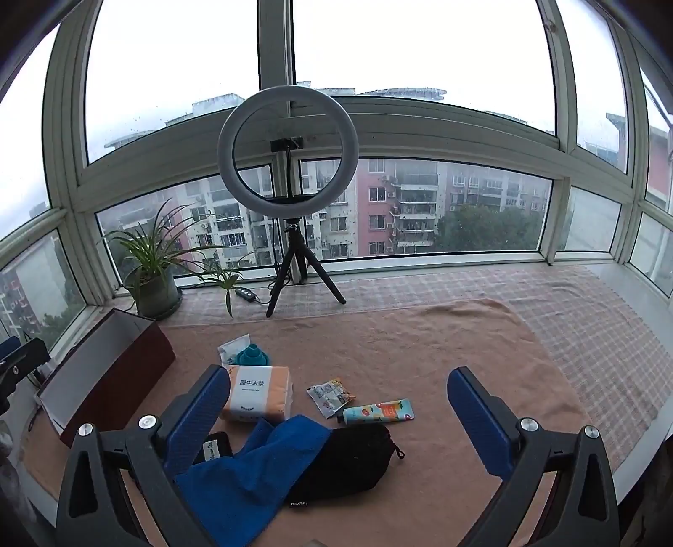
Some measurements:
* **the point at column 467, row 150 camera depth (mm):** 515
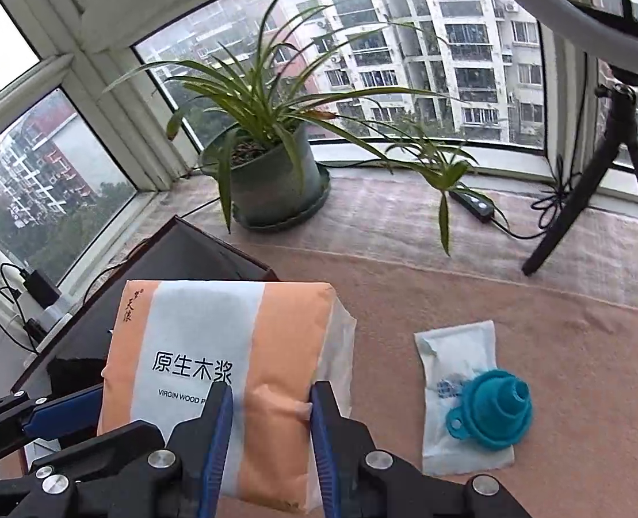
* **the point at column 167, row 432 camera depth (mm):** 118
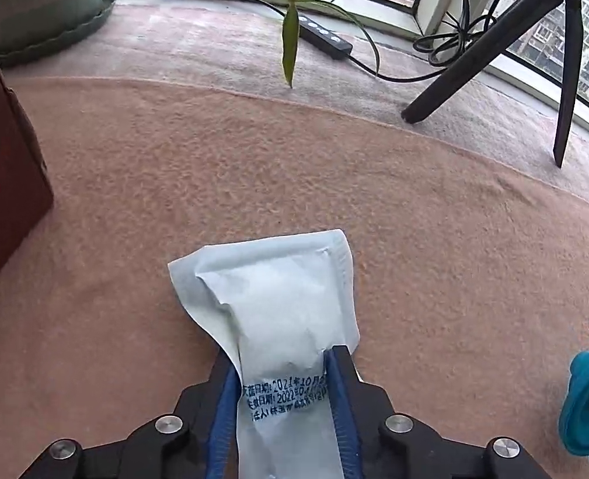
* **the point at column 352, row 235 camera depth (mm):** 171
